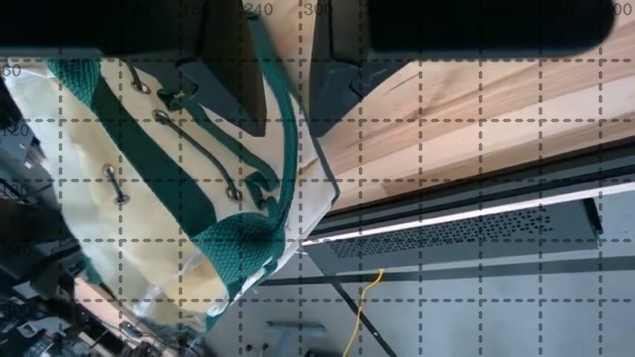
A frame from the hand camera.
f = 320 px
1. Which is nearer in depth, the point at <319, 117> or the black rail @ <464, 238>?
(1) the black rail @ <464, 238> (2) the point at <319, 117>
2
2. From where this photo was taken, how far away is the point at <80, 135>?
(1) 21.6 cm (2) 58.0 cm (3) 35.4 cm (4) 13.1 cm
1
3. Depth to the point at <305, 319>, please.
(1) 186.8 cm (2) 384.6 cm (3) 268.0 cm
3
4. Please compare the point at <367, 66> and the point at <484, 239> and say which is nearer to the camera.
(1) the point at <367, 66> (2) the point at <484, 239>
1
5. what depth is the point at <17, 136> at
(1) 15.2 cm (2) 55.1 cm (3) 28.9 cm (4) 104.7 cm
2
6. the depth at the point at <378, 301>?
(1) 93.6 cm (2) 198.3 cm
2
